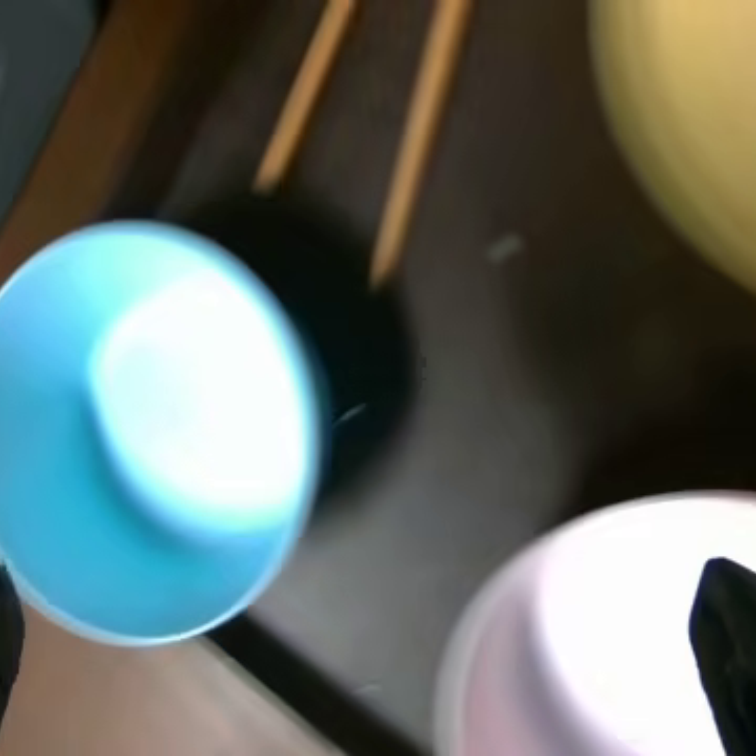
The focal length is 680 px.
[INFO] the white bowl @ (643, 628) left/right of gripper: Right.
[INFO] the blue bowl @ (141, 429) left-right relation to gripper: Left.
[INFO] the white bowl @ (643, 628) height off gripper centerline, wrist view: 0.073 meters down.
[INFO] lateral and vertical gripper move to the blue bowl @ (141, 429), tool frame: 0.073 meters left, 0.048 meters down.
